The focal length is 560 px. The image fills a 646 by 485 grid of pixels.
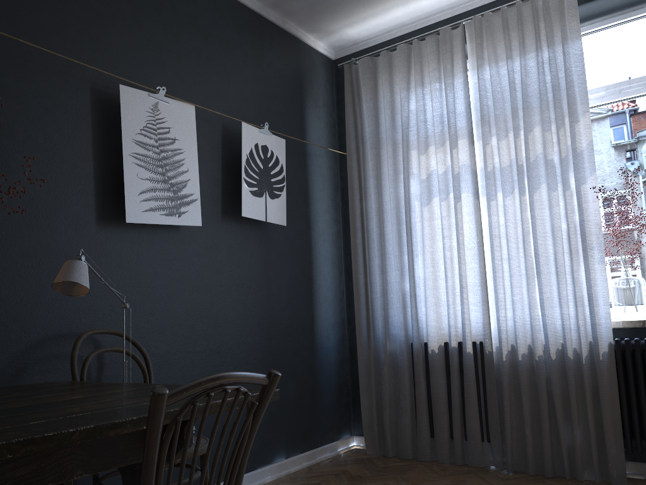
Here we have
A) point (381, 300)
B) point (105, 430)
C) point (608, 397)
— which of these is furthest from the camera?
point (381, 300)

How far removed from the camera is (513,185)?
334 centimetres

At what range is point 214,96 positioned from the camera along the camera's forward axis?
129 inches

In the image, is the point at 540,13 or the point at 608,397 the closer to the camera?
the point at 608,397

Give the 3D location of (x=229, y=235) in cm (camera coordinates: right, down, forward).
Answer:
(-55, -9, 325)

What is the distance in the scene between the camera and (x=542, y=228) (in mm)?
3204

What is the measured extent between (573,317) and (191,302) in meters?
2.08

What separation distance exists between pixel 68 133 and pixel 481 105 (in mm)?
2346

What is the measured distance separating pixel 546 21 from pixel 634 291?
162cm

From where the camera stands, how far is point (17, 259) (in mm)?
2253

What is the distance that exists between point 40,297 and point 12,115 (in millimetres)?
756

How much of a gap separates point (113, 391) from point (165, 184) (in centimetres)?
133

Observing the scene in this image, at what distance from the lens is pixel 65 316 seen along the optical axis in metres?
2.39

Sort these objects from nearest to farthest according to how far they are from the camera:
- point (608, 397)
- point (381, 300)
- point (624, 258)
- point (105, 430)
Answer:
point (105, 430)
point (608, 397)
point (624, 258)
point (381, 300)

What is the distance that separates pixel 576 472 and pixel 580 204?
1.44m

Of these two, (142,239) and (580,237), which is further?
(580,237)

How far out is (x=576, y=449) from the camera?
118 inches

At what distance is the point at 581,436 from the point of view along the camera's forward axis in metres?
3.01

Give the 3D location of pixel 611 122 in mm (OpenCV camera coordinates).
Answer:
(1761, -784, 3413)

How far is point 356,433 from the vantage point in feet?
13.3

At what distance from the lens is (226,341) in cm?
314

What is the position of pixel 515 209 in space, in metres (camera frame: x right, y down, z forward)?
(1.14, -0.25, 3.32)

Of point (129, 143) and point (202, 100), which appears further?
point (202, 100)
